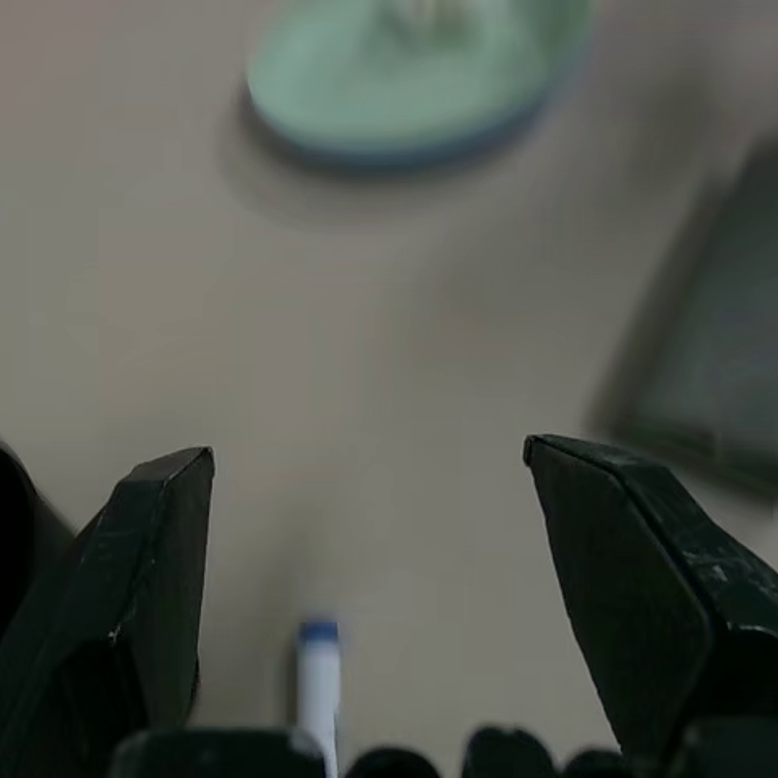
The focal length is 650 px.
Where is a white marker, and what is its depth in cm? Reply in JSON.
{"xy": [318, 668], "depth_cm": 21.1}
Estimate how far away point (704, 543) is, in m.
0.067
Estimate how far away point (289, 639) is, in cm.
22.5
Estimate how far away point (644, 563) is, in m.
0.070
